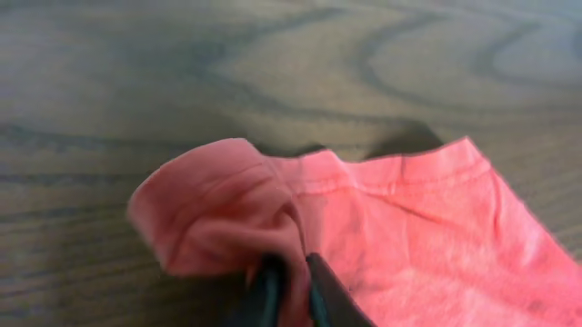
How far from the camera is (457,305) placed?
5.63 inches

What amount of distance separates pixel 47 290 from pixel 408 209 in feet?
0.50

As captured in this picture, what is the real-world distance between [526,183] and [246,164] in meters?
0.18

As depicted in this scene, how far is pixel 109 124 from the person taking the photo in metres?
0.12

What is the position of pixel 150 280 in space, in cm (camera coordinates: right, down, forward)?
(-5.2, 4.2, 10.6)

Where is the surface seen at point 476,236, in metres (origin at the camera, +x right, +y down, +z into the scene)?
(0.099, 0.039, 0.159)

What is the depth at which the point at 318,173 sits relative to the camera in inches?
5.46

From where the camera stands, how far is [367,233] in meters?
0.14

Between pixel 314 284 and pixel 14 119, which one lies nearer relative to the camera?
pixel 314 284

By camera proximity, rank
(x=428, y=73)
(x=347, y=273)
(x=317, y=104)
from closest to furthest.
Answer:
(x=347, y=273)
(x=317, y=104)
(x=428, y=73)

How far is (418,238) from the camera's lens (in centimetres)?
14.8

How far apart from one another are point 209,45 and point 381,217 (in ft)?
0.39

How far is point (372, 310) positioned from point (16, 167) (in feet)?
0.48

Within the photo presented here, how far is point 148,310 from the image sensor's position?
0.339ft

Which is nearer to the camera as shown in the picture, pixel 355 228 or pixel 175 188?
pixel 175 188

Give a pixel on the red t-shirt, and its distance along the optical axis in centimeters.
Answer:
(409, 245), 14.5 centimeters

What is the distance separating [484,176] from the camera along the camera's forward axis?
171 mm

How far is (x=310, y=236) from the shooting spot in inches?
5.01
